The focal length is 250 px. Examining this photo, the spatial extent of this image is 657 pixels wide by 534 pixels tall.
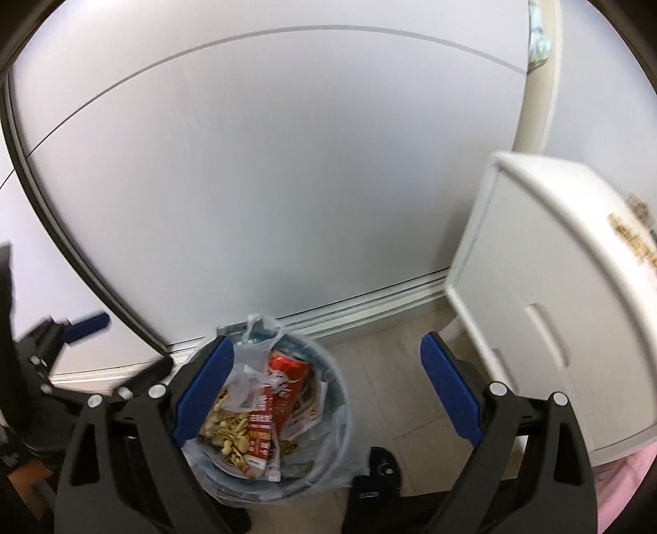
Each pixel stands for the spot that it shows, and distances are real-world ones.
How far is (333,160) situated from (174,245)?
28.5 cm

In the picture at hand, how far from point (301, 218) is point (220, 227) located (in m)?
0.130

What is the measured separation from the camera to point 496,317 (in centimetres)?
30.0

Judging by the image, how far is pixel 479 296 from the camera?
336mm

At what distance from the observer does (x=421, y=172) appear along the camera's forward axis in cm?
39.3

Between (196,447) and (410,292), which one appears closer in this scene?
(196,447)

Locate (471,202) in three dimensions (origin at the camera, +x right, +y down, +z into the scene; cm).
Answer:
(32.6, -15.7, 48.4)

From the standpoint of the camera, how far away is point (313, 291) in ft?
1.808

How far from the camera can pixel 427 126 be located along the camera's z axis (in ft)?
1.073

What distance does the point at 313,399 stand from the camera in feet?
1.131

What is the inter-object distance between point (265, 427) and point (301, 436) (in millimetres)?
82

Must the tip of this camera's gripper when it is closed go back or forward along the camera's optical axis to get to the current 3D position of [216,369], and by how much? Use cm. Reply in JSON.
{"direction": "back", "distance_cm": 4.0}

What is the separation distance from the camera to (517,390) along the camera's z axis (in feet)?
0.841

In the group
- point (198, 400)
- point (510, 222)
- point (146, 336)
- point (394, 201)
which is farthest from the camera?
point (146, 336)

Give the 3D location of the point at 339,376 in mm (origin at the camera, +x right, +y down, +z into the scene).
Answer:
(16, 127, 290)

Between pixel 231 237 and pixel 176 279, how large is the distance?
0.478 ft

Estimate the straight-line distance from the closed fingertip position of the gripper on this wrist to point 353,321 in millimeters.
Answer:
488

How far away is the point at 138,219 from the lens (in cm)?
29.7

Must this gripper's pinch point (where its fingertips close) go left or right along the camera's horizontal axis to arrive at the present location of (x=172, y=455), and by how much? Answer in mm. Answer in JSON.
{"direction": "left", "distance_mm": 40}

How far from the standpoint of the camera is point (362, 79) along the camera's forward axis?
25.4 cm

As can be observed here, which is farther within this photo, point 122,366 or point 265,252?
point 122,366

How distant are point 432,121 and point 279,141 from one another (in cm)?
24.1

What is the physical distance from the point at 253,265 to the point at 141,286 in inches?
9.13

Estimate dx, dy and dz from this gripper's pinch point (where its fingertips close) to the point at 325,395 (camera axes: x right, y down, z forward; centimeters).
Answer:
(-0.3, 12.5, 17.1)

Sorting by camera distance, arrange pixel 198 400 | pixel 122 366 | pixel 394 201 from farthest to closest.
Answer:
1. pixel 122 366
2. pixel 394 201
3. pixel 198 400

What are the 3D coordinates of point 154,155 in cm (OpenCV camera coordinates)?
(-22.3, -15.2, 24.5)
